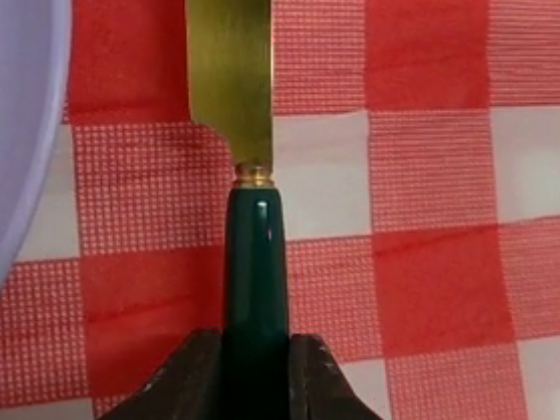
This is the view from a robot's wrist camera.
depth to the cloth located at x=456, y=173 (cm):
18.5
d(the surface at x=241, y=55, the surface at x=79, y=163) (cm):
4.1
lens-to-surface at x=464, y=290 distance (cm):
18.3
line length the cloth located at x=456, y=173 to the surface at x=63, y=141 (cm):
8.9
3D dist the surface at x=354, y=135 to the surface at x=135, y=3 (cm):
5.4
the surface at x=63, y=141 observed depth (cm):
15.8
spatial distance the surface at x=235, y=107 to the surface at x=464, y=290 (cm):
7.5
